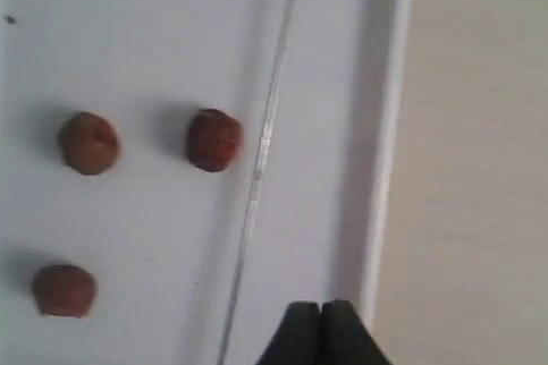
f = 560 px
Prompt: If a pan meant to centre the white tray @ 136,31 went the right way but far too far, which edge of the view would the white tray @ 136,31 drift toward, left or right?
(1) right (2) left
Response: (1) right

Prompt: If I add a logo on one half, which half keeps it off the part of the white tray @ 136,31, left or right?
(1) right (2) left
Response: (1) right

